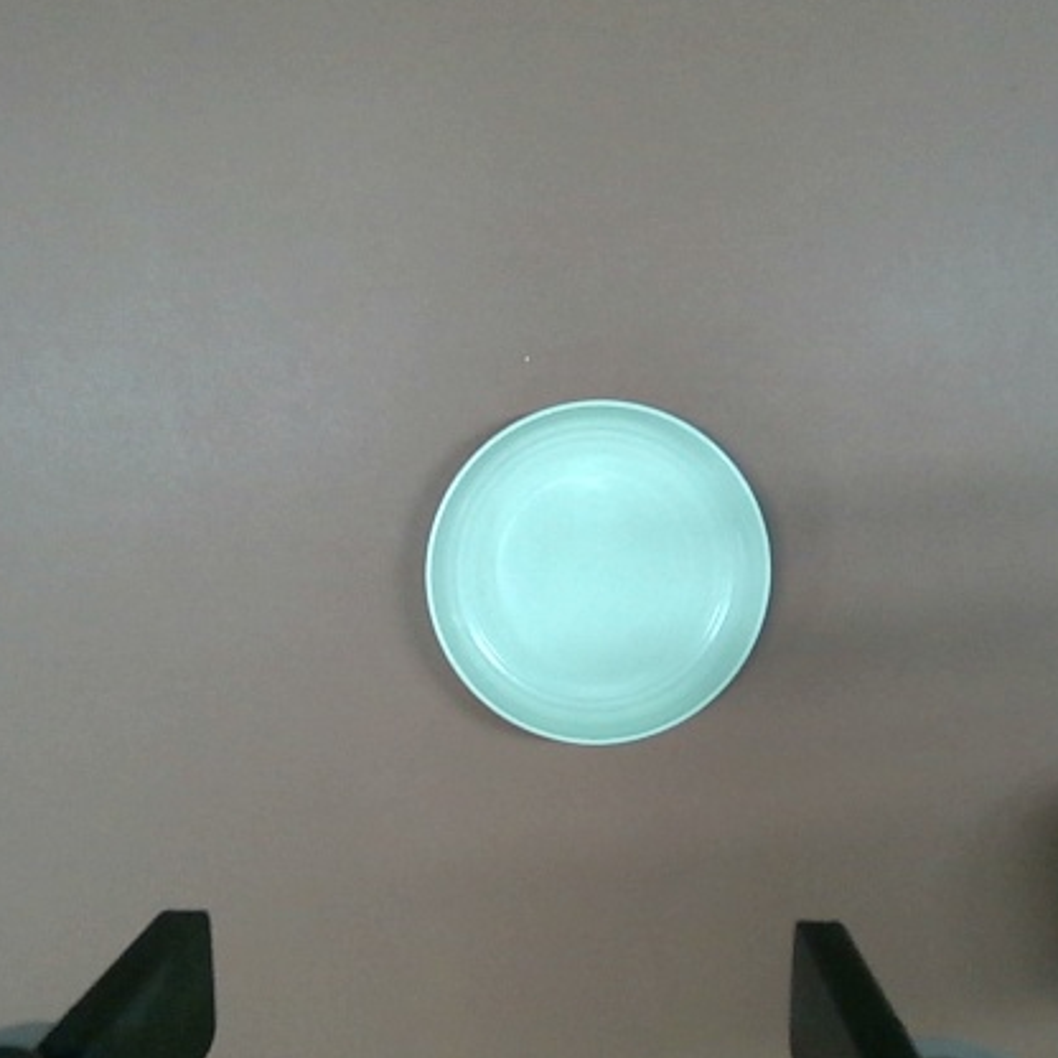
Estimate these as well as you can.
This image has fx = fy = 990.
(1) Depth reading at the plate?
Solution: That's 21.5 inches.
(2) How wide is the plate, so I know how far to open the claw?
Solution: Around 7.4 inches across.
